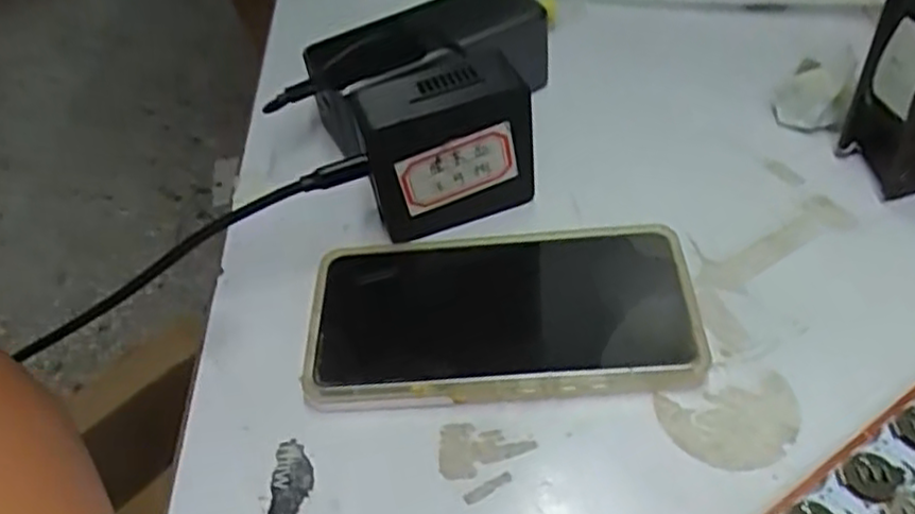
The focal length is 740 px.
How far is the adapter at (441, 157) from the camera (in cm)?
35.8
